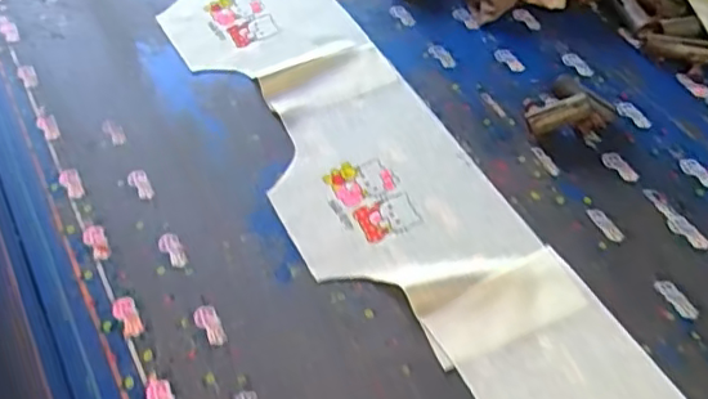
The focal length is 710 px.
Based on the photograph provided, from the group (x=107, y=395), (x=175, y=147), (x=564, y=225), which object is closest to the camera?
(x=107, y=395)

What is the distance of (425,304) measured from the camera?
514 millimetres

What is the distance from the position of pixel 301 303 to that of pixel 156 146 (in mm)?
208

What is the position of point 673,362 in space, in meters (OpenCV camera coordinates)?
(0.222, 0.113, 0.495)

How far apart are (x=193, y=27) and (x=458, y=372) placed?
436 millimetres

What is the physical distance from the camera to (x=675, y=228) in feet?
1.835

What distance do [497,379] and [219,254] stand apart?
23.0cm

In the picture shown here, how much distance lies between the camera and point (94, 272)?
0.542m

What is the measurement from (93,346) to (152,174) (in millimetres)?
154

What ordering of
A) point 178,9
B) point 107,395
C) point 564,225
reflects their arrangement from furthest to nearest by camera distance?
point 178,9 → point 564,225 → point 107,395

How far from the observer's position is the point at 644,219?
563 mm

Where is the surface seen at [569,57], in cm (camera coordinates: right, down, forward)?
(20.5, -13.6, 68.0)

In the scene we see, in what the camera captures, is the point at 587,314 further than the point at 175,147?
No

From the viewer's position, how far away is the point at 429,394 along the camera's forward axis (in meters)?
0.480

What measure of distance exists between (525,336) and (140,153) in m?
0.355

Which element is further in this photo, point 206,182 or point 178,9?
point 178,9

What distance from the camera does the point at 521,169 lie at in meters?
0.596

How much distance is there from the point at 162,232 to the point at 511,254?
274mm

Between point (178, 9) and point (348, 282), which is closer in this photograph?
point (348, 282)

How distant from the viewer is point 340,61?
26.75 inches

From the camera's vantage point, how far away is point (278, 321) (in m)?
0.513

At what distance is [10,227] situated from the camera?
0.578 meters

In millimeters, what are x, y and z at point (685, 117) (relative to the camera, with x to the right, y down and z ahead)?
(294, -73, 634)
